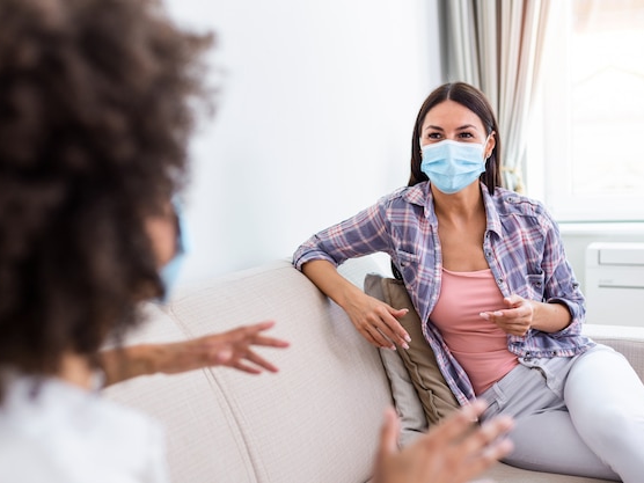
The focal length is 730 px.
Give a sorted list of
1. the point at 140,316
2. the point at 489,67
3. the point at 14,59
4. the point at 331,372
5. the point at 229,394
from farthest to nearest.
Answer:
1. the point at 489,67
2. the point at 331,372
3. the point at 229,394
4. the point at 140,316
5. the point at 14,59

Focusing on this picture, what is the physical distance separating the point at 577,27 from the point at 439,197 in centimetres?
187

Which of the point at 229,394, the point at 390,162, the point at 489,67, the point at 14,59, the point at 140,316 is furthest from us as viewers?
the point at 489,67

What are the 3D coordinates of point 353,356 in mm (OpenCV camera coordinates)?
(74, 265, 1686)

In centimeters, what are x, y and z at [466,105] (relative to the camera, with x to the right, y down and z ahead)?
(37, -35, 188)

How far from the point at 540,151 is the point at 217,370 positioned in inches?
99.7

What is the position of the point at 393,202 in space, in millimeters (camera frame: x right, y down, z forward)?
(181, -100, 1856)

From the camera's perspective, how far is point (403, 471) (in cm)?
63

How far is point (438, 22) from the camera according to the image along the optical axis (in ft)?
10.6

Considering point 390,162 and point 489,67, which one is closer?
point 390,162

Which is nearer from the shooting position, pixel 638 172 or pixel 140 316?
pixel 140 316

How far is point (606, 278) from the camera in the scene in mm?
2935

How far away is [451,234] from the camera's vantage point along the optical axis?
1845mm

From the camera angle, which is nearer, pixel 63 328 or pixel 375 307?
pixel 63 328

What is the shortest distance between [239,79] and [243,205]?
0.98 ft

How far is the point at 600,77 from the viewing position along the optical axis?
3308 mm

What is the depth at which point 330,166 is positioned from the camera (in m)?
2.15

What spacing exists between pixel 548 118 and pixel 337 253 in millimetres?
1985

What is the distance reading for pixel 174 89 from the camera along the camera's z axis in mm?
603

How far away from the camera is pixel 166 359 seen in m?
0.84

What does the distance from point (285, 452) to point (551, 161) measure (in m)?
2.50

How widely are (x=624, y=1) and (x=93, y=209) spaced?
320 centimetres

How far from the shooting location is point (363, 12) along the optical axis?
2.40 meters
